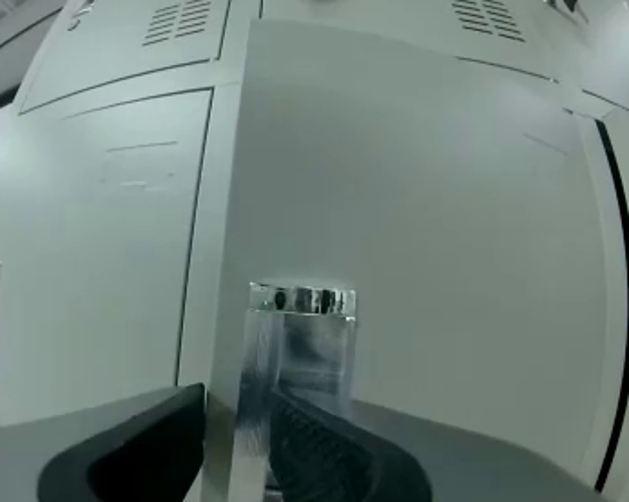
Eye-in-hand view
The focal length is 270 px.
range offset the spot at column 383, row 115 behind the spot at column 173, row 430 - 9.7 cm.
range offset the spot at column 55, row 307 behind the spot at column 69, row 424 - 10.0 cm.
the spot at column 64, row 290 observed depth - 14.8 cm.
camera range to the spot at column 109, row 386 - 13.7 cm.
